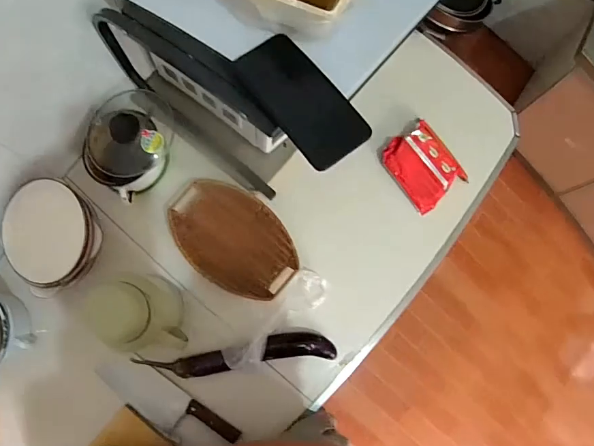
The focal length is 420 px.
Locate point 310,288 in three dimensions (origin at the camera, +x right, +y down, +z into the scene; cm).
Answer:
(2.5, 11.7, 75.1)

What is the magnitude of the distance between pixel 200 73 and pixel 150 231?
1.280 feet

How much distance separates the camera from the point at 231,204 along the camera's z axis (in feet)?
2.498

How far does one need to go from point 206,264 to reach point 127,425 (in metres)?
0.357

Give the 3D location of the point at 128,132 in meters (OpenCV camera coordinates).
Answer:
(-0.293, -0.166, 0.690)

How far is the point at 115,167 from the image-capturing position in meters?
0.780

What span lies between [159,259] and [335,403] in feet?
3.239

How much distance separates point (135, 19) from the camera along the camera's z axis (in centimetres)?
49.0

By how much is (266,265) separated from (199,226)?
143 mm

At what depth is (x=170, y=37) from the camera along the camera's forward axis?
1.572 ft

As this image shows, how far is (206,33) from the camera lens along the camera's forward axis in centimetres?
46.9

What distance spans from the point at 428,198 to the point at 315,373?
1.306ft

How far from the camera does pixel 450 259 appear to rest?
5.067 feet

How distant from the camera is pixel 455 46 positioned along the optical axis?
161.1 cm

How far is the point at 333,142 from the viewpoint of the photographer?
44.3 cm

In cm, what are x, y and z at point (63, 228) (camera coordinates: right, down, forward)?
(-64.3, 0.6, 103.9)

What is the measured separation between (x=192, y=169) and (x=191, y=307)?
266 mm

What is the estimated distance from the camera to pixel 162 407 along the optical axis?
702mm
